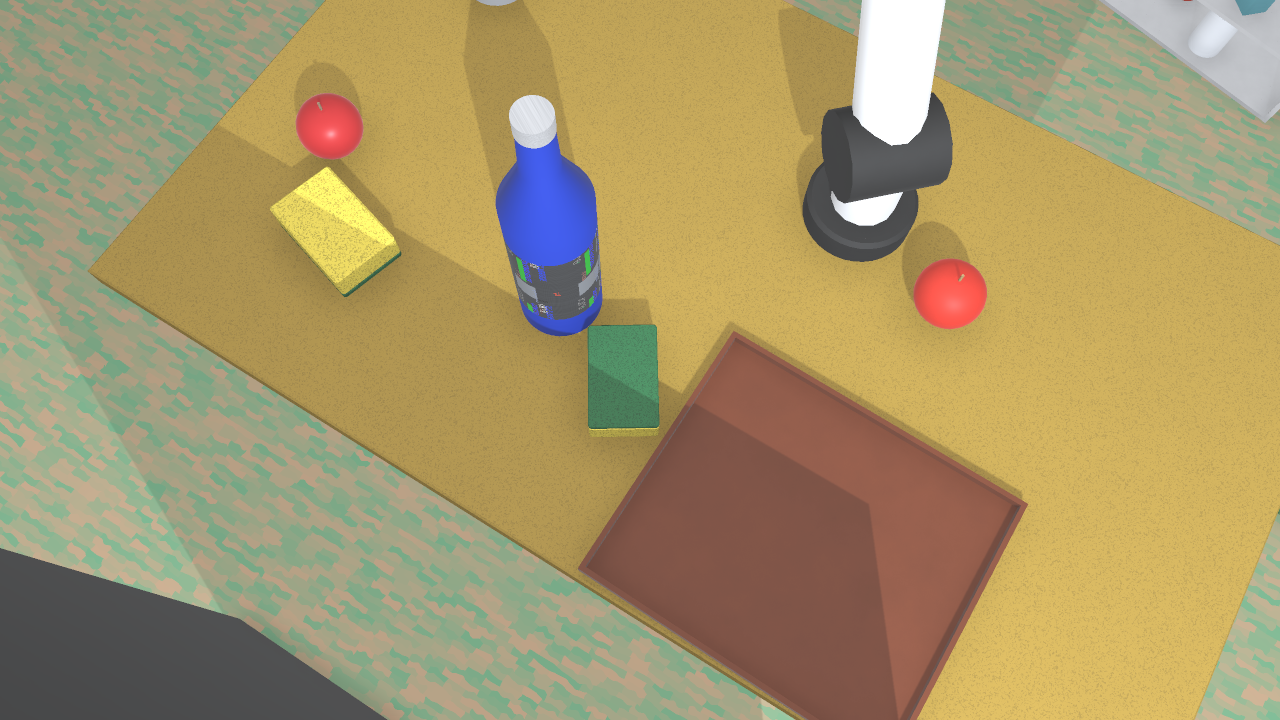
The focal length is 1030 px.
Euclidean the tray @ (805, 541)–the sponge @ (623, 381): 21cm.
the surface at (799, 72) vs the bottle @ (549, 225) closest: The bottle @ (549, 225).
the surface at (724, 693) camera distance: 170cm.
the sponge @ (623, 381) z distance from camera: 89cm.
farther from camera (the surface at (658, 95) vs the surface at (769, 563)): The surface at (658, 95).
camera-to-tray @ (805, 541) distance: 88cm.
